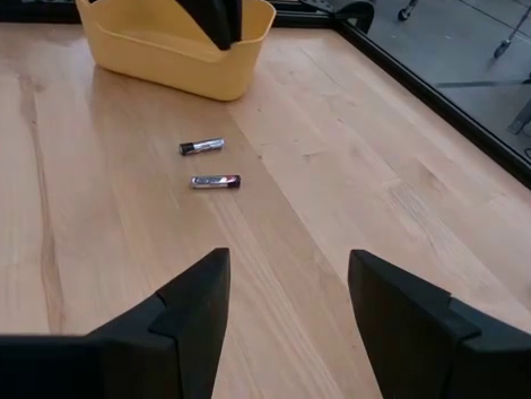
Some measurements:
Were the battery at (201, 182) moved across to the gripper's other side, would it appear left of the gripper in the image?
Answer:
No
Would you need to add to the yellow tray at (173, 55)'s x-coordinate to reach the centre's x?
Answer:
Yes
